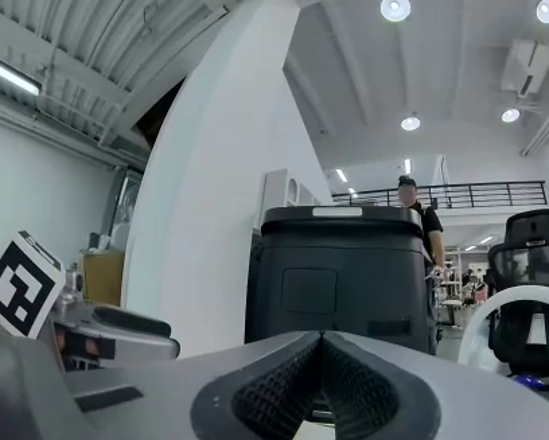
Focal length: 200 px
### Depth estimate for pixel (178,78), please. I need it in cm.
approximately 172.2 centimeters

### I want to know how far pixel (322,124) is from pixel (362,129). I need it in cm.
approximately 129.8 centimeters

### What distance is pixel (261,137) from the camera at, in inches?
approximately 26.5 inches

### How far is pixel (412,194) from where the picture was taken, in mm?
approximately 1718 millimeters

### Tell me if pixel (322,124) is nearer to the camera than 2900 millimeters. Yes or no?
no

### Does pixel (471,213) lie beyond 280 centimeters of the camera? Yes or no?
yes

